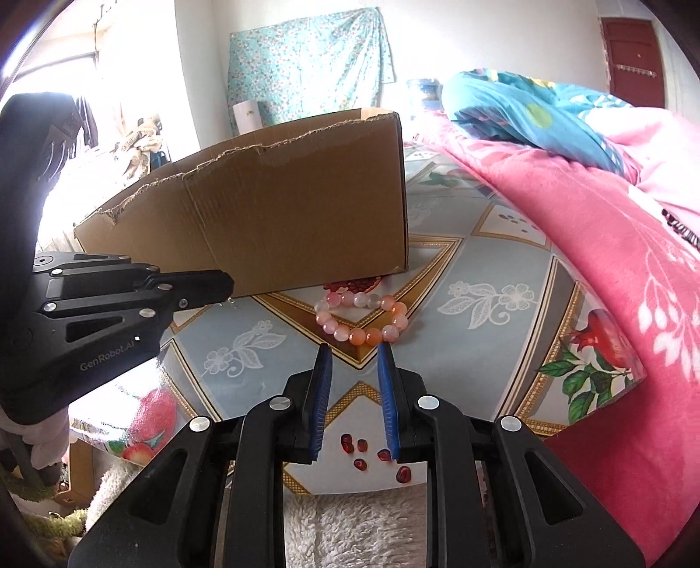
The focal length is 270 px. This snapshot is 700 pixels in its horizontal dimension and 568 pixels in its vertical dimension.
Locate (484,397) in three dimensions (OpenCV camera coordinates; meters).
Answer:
(0.058, 0.051, 0.107)

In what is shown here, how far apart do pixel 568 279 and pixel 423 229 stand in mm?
132

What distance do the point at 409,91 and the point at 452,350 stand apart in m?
2.003

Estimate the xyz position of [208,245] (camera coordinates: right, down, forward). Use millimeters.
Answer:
(-104, -29, 166)

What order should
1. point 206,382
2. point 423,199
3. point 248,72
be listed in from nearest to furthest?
point 206,382 → point 423,199 → point 248,72

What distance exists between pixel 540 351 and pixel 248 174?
0.605 feet

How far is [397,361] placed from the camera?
0.139 m

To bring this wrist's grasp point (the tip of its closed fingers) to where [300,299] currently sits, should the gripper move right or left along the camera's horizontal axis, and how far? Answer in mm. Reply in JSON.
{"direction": "left", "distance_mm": 42}

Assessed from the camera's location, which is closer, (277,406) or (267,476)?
(267,476)

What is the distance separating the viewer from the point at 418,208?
263 millimetres

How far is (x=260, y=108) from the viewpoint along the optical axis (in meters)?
1.693

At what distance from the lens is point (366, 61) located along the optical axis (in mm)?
1469

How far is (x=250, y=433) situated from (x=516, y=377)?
113 millimetres

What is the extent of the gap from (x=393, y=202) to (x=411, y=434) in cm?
13.1

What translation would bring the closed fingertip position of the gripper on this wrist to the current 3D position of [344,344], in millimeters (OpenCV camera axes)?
(-9, -3, 24)

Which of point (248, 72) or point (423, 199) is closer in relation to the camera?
point (423, 199)

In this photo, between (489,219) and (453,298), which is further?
(489,219)

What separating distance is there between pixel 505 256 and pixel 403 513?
165 millimetres

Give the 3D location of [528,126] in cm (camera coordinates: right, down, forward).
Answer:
(28.8, -27.2, 32.7)

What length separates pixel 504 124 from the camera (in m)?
0.366

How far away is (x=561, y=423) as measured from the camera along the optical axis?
79 mm

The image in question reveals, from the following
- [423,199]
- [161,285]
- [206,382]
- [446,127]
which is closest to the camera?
[161,285]

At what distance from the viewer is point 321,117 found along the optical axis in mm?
291

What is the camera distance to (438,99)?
4.943 feet

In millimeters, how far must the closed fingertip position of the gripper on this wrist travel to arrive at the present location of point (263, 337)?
72

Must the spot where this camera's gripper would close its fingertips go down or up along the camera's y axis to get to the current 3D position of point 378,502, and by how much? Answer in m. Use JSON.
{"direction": "down", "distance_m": 0.052}

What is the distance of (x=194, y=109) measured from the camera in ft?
4.128
